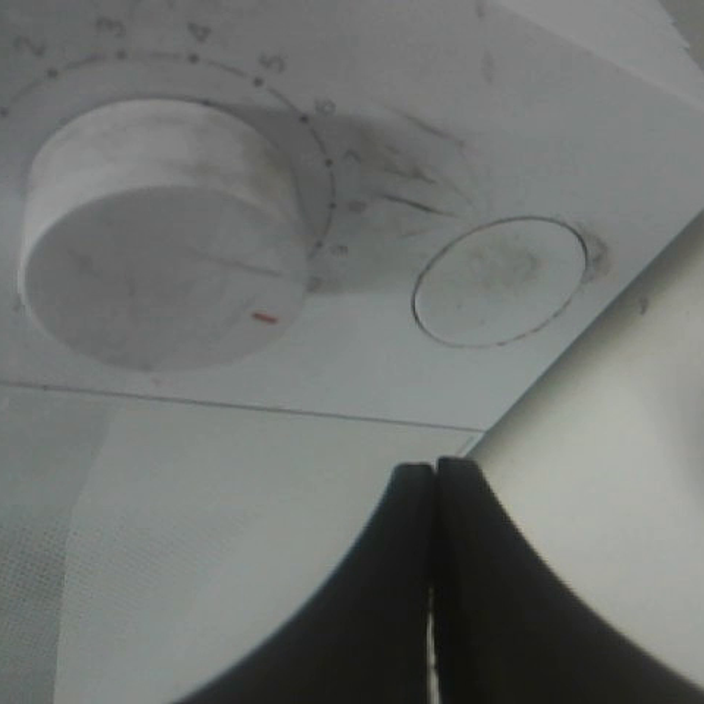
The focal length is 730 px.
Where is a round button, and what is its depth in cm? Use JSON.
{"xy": [500, 282], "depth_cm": 14.4}
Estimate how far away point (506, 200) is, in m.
0.128
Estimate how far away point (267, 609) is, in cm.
23.4
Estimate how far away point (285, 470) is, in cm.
17.6
